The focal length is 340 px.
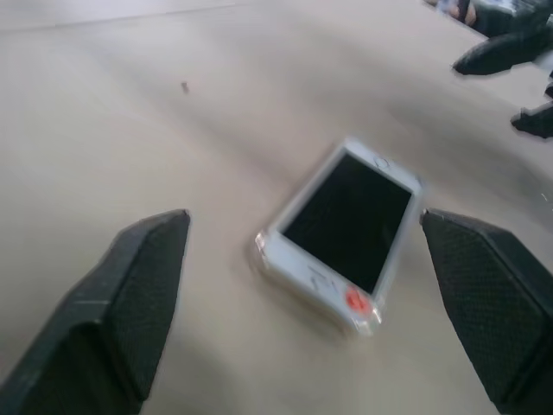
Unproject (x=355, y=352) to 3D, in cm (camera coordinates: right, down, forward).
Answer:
(3.3, 6.0, 14.3)

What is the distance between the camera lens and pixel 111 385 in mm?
60

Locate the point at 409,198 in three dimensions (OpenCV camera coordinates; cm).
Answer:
(8.8, -0.7, 22.3)

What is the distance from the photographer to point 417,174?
0.816 feet

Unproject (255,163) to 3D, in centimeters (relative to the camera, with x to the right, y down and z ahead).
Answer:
(-1.3, -2.6, 20.1)

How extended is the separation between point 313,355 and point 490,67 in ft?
0.805

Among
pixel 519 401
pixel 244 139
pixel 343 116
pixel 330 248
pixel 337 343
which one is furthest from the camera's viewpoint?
pixel 343 116

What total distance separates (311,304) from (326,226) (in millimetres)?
47

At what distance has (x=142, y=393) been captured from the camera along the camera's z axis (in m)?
0.066

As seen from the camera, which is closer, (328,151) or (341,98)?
(328,151)

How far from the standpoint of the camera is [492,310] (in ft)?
0.223

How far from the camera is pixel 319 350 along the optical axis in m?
0.139

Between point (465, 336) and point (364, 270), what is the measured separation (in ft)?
0.305

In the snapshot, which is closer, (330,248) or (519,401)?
(519,401)

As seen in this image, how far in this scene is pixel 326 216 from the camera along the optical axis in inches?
7.42

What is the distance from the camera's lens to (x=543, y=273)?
0.062 metres

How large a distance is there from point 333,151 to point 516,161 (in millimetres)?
199

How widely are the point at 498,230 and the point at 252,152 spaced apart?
0.152 m

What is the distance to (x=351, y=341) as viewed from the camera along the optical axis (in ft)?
0.476

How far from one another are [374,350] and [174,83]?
198 mm

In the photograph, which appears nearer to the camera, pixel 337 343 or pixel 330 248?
pixel 337 343

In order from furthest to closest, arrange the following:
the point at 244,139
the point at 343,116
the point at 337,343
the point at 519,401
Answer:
the point at 343,116, the point at 244,139, the point at 337,343, the point at 519,401

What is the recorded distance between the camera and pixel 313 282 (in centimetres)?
15.7
